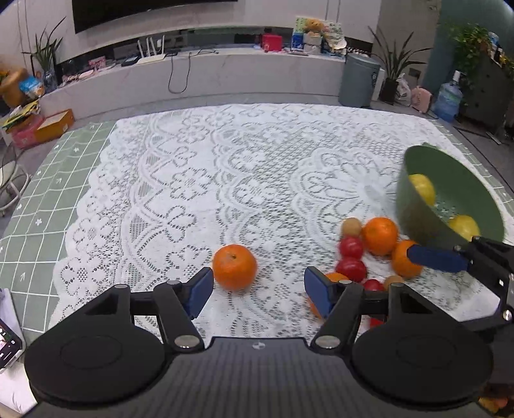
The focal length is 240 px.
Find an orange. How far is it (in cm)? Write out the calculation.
Pixel: (234, 266)
Opposite edges: (230, 244), (239, 289)
Size in the image = √((239 - 230)² + (289 - 244)²) = 46 px
Real size ≈ 4.4 cm
Depth = focal length × real size / size in the image = 240 × 4.4 / 46 = 23.0 cm
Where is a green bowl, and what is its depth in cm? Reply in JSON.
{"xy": [461, 193], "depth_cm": 29.5}
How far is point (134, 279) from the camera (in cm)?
22.9
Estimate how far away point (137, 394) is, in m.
0.04
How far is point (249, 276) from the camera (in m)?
0.22
